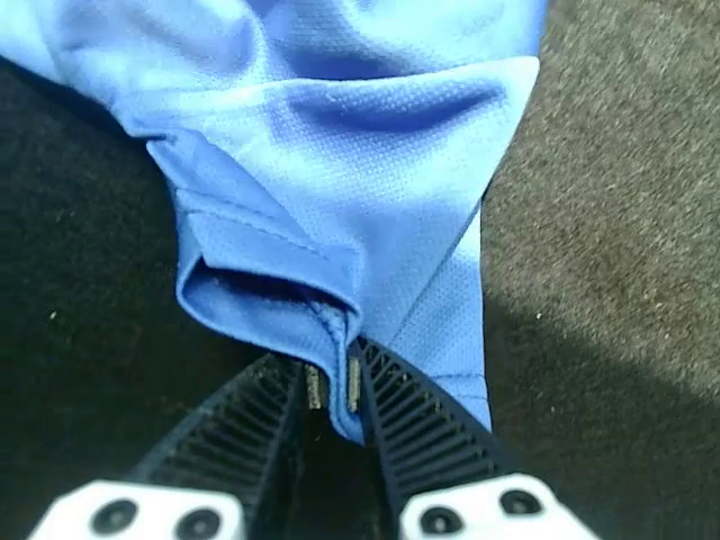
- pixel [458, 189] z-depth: 142 mm
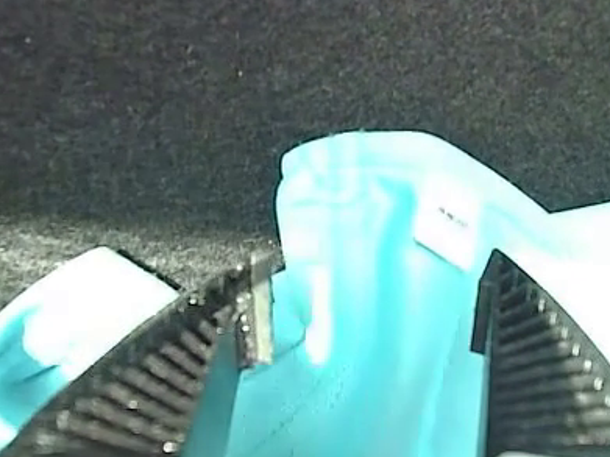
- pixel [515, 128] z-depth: 148 mm
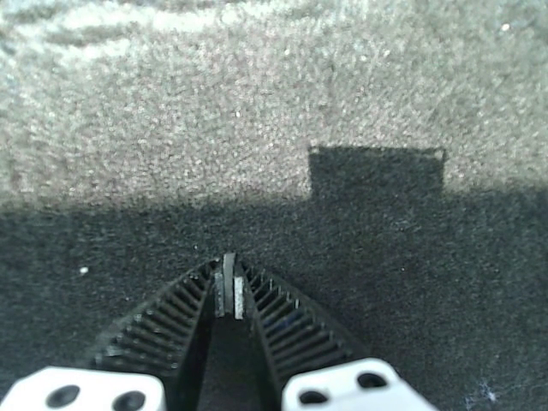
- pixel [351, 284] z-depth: 139 mm
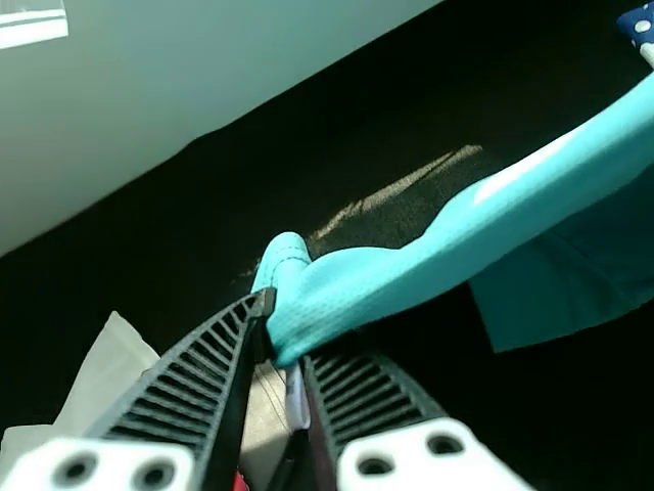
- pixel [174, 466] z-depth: 73 mm
